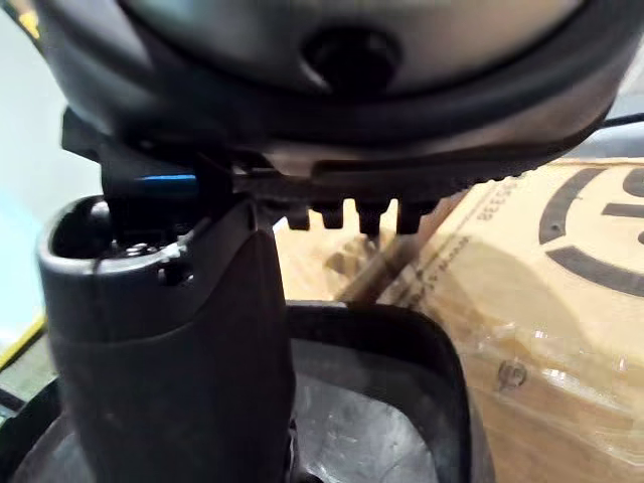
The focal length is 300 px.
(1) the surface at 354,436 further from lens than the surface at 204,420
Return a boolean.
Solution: true
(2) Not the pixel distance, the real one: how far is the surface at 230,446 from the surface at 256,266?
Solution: approx. 0.037 m
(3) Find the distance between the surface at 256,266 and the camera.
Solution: approx. 0.067 m
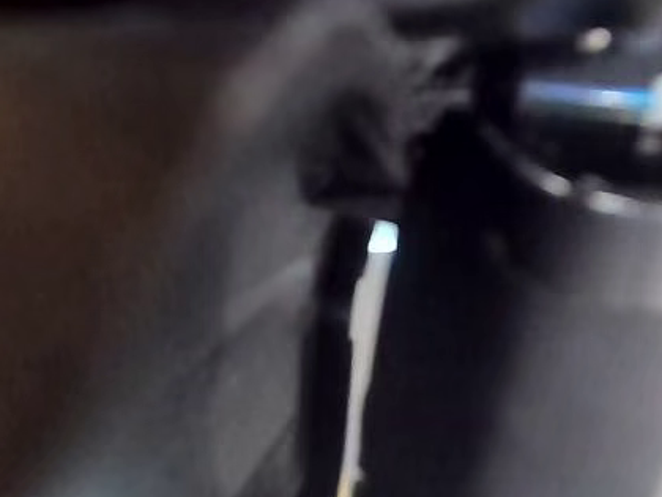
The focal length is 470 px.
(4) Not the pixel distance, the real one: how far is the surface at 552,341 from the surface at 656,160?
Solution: approx. 0.019 m
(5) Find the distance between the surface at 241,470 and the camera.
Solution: approx. 0.058 m
